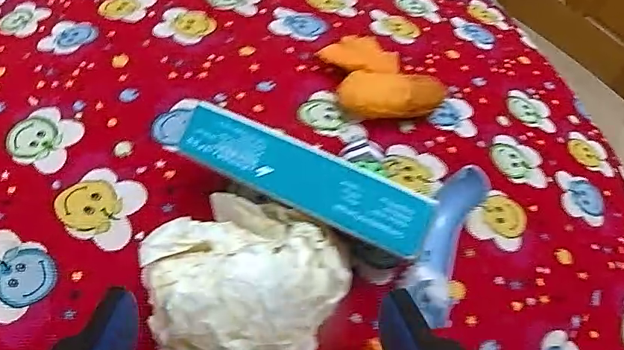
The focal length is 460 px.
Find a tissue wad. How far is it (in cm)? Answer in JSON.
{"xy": [246, 287], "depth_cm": 12.0}
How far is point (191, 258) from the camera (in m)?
0.128
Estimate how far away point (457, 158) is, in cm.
22.7
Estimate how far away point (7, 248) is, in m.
0.165
